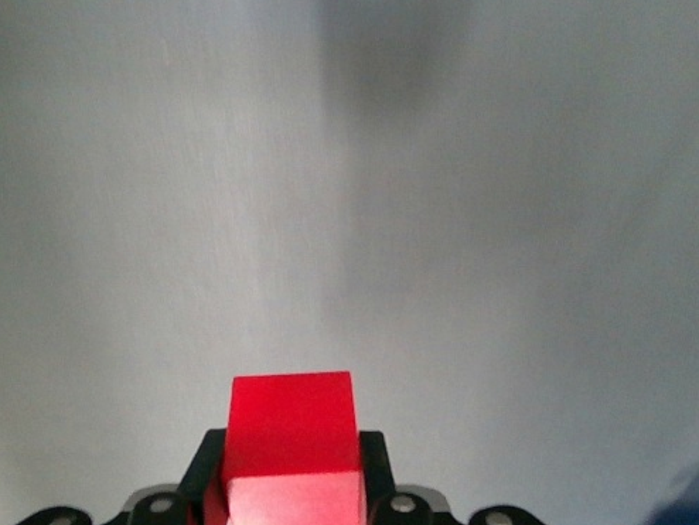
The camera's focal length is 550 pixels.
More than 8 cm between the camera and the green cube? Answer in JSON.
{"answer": null}

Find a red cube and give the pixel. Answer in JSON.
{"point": [292, 459]}

